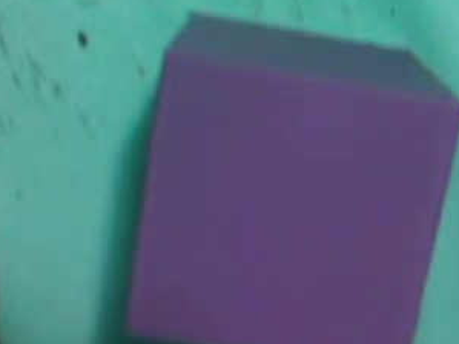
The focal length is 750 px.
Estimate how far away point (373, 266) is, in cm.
14.1
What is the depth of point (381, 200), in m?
0.139
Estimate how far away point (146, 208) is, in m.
0.140
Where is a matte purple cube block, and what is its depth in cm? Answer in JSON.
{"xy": [301, 155], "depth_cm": 13.8}
